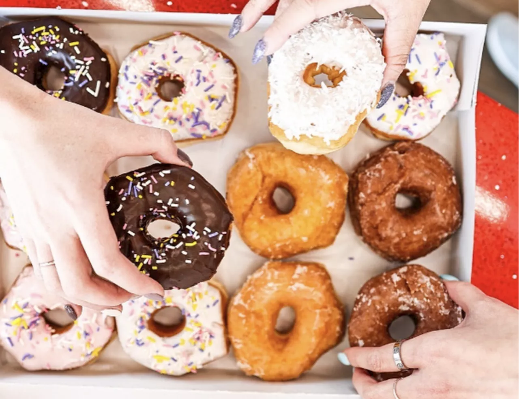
<question>What's the actual width across the glazed donut at pixel 322,103? (Unit: centimeters) A rough figure will do.</question>
<answer>9cm</answer>
<question>Teleop here, how wide is the brown cake donut at pixel 305,192 so I can set the jaws? (Unit: centimeters) A rough figure will do.</question>
<answer>9cm</answer>
<question>Hey, how wide's the chocolate frosted donut with sprinkles at pixel 177,209? (Unit: centimeters) A rough figure will do.</question>
<answer>8cm</answer>
<question>How wide should I open the fingers to get around the pink frosted donut with sprinkles at pixel 185,91? (Unit: centimeters) A rough figure will do.</question>
<answer>9cm</answer>
